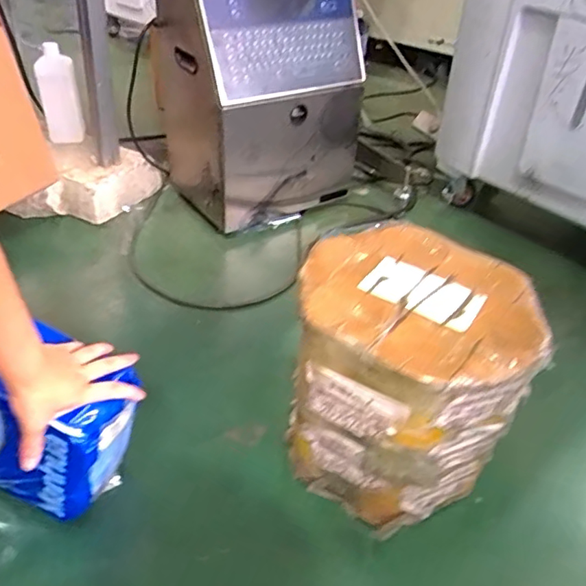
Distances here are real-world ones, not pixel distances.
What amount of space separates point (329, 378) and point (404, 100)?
1.906 m

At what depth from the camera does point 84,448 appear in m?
0.570

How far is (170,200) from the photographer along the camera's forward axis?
134.4cm

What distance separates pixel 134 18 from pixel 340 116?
1426 millimetres

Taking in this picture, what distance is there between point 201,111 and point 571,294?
90.7 centimetres

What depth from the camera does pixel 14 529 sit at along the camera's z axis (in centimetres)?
70.5

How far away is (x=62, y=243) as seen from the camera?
1217 millimetres

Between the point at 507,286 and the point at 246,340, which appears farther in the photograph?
the point at 246,340

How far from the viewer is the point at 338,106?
1.208m

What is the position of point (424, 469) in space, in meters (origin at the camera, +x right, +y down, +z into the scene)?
(0.145, 0.195, 0.598)

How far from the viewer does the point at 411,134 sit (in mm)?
1740

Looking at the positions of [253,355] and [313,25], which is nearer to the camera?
[253,355]

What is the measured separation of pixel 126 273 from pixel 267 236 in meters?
0.326

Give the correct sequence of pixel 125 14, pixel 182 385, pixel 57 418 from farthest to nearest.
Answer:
1. pixel 125 14
2. pixel 182 385
3. pixel 57 418

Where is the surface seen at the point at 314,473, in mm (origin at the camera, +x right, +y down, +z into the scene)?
(29, 241, 720)

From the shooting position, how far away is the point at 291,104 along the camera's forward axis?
1.127 meters

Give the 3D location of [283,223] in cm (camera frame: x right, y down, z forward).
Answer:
(-2.2, -16.4, 127.1)

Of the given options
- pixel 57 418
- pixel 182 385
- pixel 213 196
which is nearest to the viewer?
pixel 57 418

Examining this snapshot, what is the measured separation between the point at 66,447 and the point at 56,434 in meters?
0.022

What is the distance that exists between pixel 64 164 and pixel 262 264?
1.695ft

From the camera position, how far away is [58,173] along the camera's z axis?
1.202 meters

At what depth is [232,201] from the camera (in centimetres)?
135.0

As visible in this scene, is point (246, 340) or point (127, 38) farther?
point (127, 38)
